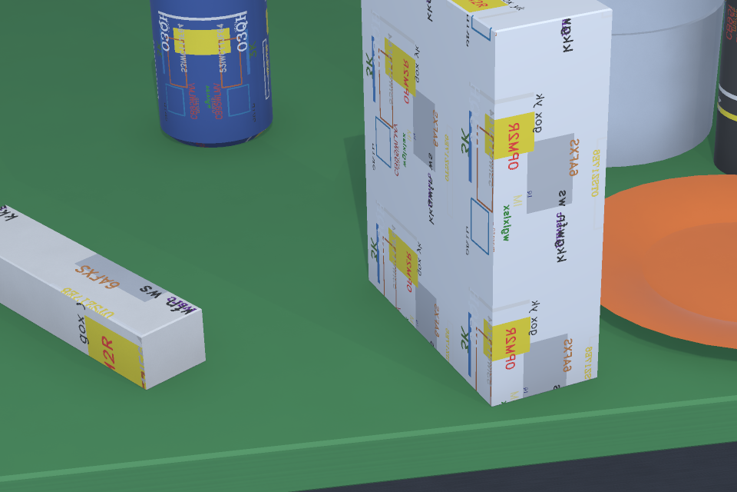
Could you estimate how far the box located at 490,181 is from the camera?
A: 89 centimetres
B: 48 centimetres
A

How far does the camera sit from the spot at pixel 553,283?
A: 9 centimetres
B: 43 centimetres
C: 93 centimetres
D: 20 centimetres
C

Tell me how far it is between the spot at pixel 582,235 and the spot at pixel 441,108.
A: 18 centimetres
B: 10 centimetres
B

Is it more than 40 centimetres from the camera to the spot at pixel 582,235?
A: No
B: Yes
B

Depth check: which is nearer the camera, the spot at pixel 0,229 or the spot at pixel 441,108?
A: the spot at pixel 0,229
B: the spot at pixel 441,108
B

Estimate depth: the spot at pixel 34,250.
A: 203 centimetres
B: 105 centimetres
B

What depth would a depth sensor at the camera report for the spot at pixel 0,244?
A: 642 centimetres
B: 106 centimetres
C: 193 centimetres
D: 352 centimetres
B

